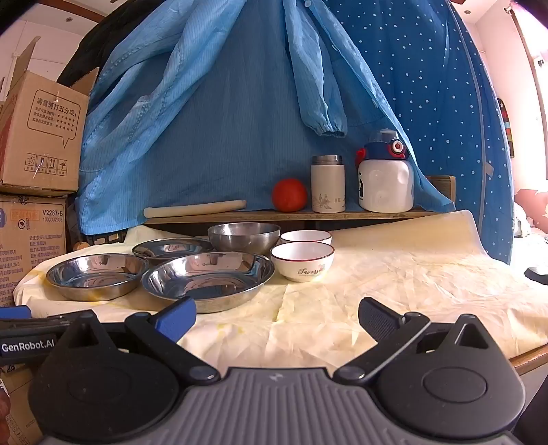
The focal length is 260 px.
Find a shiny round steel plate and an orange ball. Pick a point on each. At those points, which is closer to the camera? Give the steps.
Shiny round steel plate: at (219, 280), depth ≈ 31.8 cm
Orange ball: at (290, 195), depth ≈ 48.2 cm
Compare the depths: 31.8 < 48.2
Closer: shiny round steel plate
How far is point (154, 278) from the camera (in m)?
0.288
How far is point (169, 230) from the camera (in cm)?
55.6
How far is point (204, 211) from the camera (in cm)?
52.6
